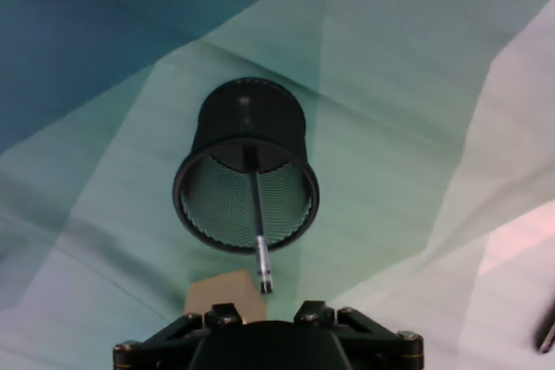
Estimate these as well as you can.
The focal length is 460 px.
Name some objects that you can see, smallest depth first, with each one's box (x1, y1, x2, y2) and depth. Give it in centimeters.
- black mesh pen holder: [173, 78, 319, 254], 36.6 cm
- beige block: [184, 269, 267, 323], 43.7 cm

